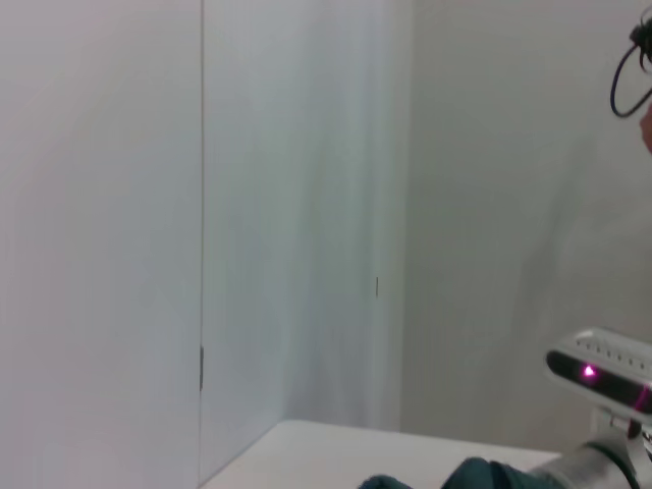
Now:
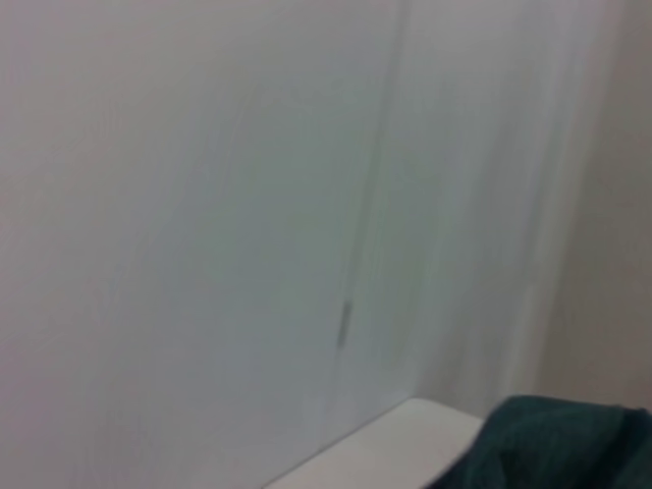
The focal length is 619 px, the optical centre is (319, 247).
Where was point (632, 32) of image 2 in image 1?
[417, 72]
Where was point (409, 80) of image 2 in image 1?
[215, 158]
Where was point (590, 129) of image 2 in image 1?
[395, 160]
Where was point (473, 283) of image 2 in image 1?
[312, 313]
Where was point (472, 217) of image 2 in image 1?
[299, 257]
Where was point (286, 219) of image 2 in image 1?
[122, 296]
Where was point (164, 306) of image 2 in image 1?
[19, 394]
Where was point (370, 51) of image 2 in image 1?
[174, 143]
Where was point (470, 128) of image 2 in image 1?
[281, 184]
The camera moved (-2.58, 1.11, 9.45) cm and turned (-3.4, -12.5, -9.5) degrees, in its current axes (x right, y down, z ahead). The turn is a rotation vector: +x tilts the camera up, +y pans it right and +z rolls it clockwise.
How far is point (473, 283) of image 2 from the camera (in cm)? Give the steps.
In image 1: (312, 313)
Lens distortion: small
Without the rotation = (312, 313) rotated by (3.4, 12.5, 9.5) degrees = (440, 286)
Disparity in x = 440 − 473 = -33 px
Pixels from centre = 440 − 319 = 121 px
Depth = (focal length × move right − pixels from centre × move ahead) ÷ disparity = (619 × (-2.58) − 121 × 9.45) ÷ (-33) = (-1597.02 − 1143.45) ÷ (-33) = -2740.47 ÷ (-33) = 83.0 cm
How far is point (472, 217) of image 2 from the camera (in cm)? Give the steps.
In image 1: (299, 257)
Lens distortion: small
Without the rotation = (299, 257) rotated by (3.4, 12.5, 9.5) degrees = (437, 228)
Disparity in x = 437 − 472 = -35 px
Pixels from centre = 437 − 319 = 118 px
Depth = (focal length × move right − pixels from centre × move ahead) ÷ disparity = (619 × (-2.58) − 118 × 9.45) ÷ (-35) = (-1597.02 − 1115.1) ÷ (-35) = -2712.12 ÷ (-35) = 77.5 cm
